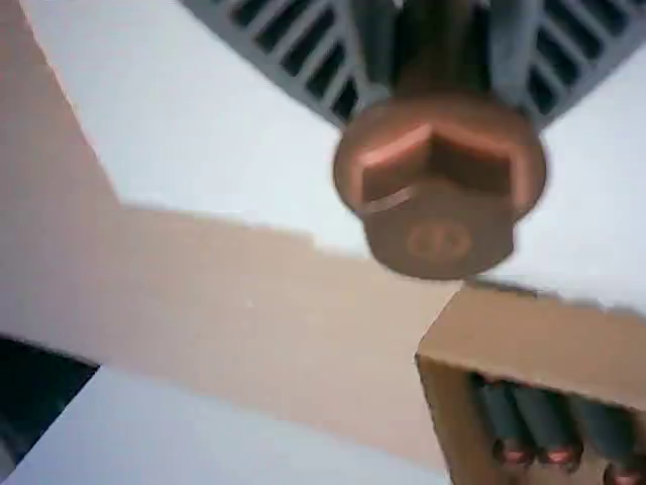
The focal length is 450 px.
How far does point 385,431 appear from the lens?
0.32 m

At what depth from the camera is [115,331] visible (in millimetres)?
294

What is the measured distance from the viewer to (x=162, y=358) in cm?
30.0

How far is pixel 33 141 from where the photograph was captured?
330mm

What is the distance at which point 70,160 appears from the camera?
32.9 cm

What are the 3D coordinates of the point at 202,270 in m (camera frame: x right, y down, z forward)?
(-0.086, 0.020, 0.326)

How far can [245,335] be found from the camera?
0.33 m

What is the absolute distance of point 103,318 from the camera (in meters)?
0.29

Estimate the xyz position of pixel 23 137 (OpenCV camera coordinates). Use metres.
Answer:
(-0.217, -0.076, 0.332)

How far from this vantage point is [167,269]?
327 mm

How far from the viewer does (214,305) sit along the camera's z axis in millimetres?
333
